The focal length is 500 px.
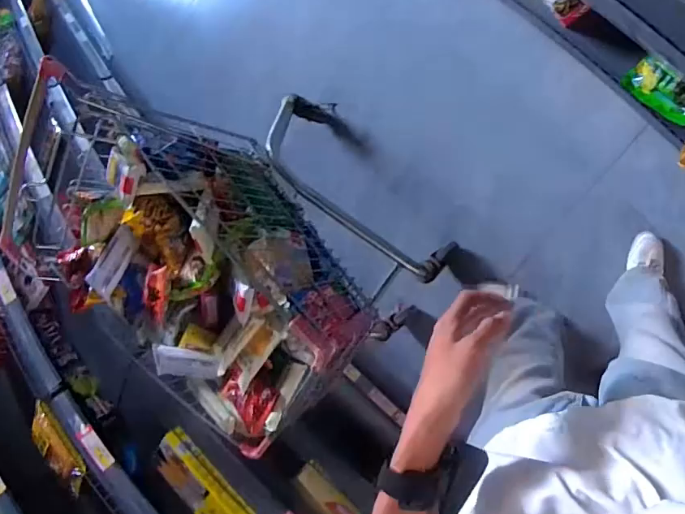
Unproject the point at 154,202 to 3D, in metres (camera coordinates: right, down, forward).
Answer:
(-0.343, -0.092, 0.844)

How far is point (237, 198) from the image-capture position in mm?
932

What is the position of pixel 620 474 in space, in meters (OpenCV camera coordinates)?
(0.220, 0.187, 0.339)

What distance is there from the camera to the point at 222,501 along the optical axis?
1004 mm

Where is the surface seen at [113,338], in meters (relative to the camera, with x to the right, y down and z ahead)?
(-0.562, 0.184, 1.088)

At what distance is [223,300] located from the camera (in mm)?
865

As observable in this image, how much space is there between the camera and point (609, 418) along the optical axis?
1.291 feet

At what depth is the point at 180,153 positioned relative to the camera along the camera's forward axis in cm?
91.7

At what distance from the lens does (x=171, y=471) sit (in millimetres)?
1046

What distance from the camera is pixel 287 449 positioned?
109.1 cm

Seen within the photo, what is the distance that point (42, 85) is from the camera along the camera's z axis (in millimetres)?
1636

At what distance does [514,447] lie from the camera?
0.459 meters
